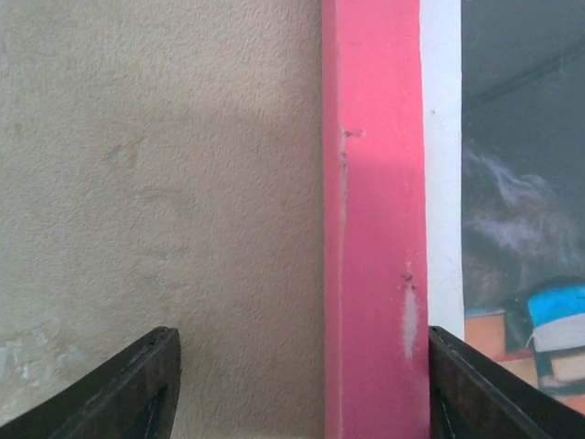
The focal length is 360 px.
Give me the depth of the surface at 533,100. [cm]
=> 10.9 cm
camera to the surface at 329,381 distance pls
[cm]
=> 8.8 cm
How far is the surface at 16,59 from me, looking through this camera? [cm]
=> 9.6 cm
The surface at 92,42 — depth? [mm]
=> 99 mm
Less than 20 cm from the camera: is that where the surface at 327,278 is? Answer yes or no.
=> Yes
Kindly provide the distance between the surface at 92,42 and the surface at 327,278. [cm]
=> 9.0 cm
